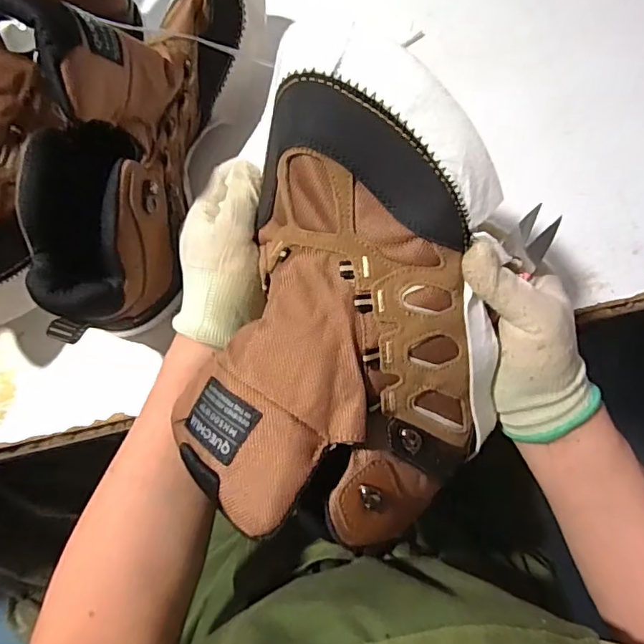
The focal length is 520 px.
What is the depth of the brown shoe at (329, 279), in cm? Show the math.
Opposite edges: (396, 42), (256, 537)
Actual size parallel to the image plane ≈ 26.3 cm
Size in the image = √((396 - 256)² + (537 - 42)²) = 514 px
Distance = focal length · actual size / size in the image = 520 · 26.3 / 514 = 26.6 cm
